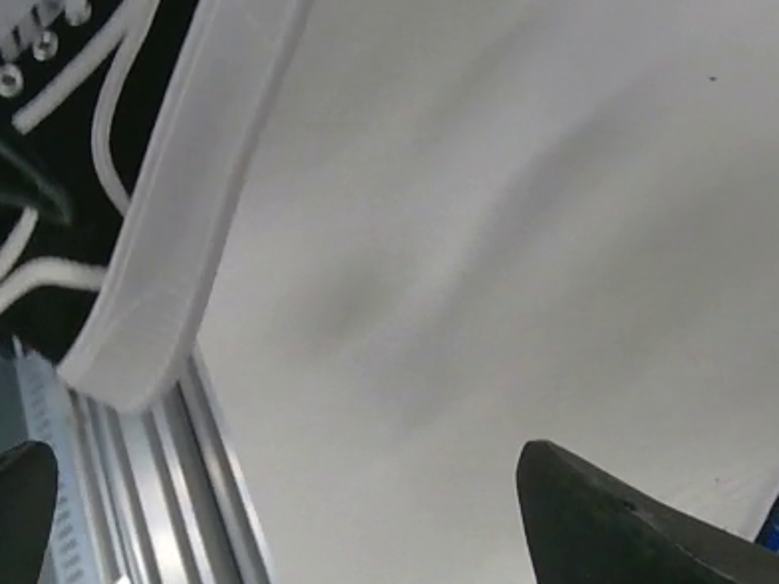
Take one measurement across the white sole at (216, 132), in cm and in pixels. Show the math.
Actual size ≈ 3.2 cm
Edge pixels: (161, 113), (252, 146)
Apparent size = √((252 - 161)² + (146 - 113)²) = 97 px
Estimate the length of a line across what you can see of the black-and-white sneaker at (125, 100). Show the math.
Actual size ≈ 8.3 cm
Edge pixels: (8, 61), (253, 144)
Apparent size = √((253 - 8)² + (144 - 61)²) = 259 px
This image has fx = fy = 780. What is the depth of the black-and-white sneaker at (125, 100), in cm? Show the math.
Depth = focal length × actual size / apparent size = 780 × 8.3 / 259 = 25.0 cm
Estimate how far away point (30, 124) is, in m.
0.251
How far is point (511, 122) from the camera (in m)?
0.402
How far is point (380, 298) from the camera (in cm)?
42.4
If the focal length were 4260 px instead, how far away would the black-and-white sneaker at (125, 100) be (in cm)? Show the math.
Depth = focal length × actual size / apparent size = 4260 × 8.3 / 259 = 136.5 cm
